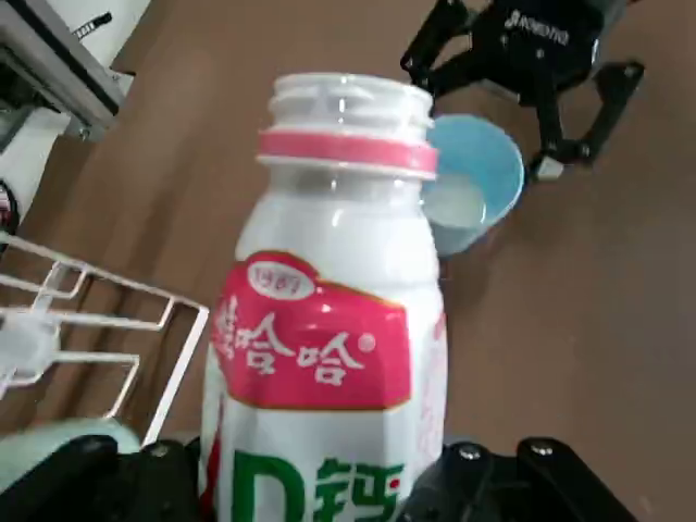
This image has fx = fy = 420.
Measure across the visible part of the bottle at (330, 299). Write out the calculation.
Real size ~ 4.5 cm
Opposite edges: (222, 294), (442, 306)
Apparent size = sqrt((442 - 222)**2 + (306 - 294)**2) = 220 px
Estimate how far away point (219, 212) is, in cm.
35.0
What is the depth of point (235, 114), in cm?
37.7
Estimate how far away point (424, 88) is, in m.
0.29
